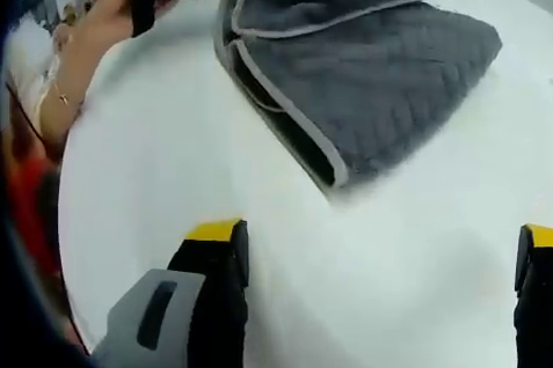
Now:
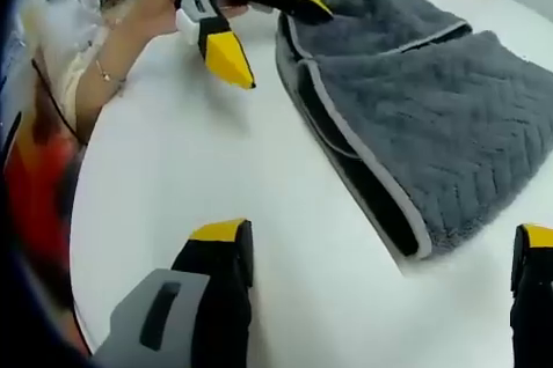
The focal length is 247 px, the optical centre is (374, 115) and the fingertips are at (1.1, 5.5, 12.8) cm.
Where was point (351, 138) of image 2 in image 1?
[277, 95]
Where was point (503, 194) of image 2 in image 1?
[422, 125]
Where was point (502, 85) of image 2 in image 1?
[418, 31]
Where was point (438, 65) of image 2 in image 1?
[356, 20]
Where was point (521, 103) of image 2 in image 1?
[437, 45]
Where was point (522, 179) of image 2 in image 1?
[441, 111]
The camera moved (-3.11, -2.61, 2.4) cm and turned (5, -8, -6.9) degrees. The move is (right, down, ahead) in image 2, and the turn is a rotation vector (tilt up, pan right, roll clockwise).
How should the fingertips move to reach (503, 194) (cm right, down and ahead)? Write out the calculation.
In image 1: (422, 125)
Lens distortion: too large to triangulate
Depth by eye ≈ 14.5 cm
Right of the camera ≈ 8.7 cm
Down from the camera ≈ 5.4 cm
From the fingertips = (right, down, depth) − fingertips = (8.7, 5.4, 14.5) − (1.1, 5.5, 12.8) = (7.6, -0.1, 1.7) cm
Between the fingers? no
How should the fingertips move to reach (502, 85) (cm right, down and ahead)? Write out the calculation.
In image 1: (418, 31)
Lens distortion: too large to triangulate
Depth by eye ≈ 19.6 cm
Right of the camera ≈ 11.3 cm
Down from the camera ≈ -2.7 cm
From the fingertips = (right, down, depth) − fingertips = (11.3, -2.7, 19.6) − (1.1, 5.5, 12.8) = (10.2, -8.2, 6.8) cm
Between the fingers? no
